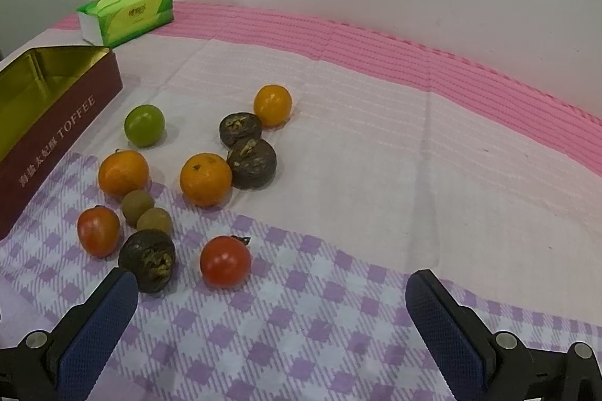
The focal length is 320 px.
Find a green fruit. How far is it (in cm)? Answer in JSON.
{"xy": [145, 121], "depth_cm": 26.0}
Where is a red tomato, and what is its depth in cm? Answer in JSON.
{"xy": [224, 258], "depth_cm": 18.4}
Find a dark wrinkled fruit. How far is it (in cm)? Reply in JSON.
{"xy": [148, 253], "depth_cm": 17.4}
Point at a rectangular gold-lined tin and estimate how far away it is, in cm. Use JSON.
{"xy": [3, 142], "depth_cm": 27.8}
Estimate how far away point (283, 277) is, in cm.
20.4
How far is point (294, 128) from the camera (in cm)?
29.9
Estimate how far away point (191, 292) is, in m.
0.194
